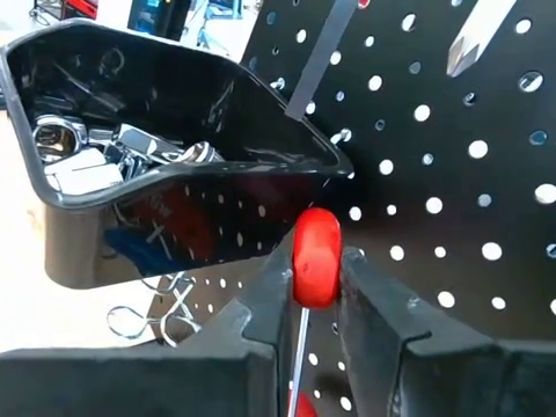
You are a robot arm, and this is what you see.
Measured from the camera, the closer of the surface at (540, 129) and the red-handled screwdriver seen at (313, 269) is the red-handled screwdriver seen at (313, 269).
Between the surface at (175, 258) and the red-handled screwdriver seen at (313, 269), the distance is 0.096 m.
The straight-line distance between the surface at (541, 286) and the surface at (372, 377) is 0.139 m.
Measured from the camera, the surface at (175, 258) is 0.175 m away.
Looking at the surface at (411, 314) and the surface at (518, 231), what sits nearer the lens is the surface at (411, 314).
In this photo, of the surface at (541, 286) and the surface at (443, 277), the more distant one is the surface at (443, 277).
